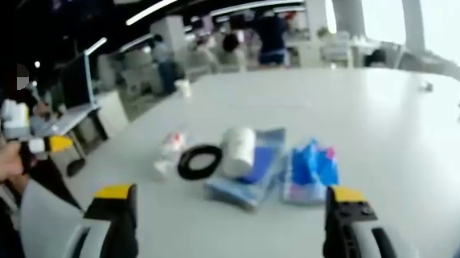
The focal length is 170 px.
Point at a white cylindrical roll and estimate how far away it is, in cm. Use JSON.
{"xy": [239, 138], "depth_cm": 31.8}
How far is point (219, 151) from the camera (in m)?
0.393
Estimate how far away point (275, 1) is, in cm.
481.0
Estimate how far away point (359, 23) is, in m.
2.911
